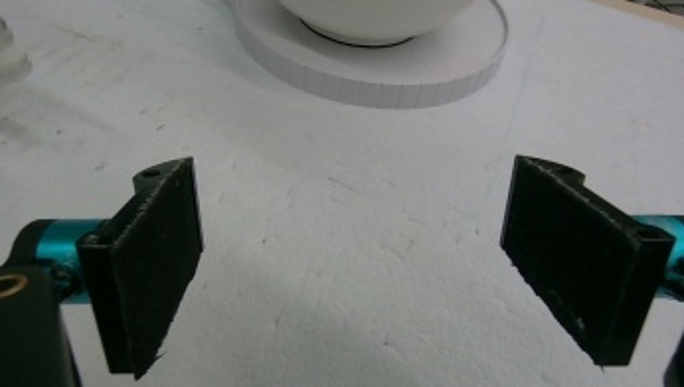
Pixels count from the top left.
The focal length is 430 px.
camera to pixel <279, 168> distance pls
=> 188 millimeters
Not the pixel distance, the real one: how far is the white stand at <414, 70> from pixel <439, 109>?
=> 25 millimeters
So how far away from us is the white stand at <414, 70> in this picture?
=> 228 millimeters
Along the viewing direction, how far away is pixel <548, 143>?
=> 222 millimeters
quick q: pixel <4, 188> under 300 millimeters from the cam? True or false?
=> true
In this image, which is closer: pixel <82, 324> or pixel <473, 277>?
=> pixel <82, 324>
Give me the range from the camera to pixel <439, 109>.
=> 229 millimeters
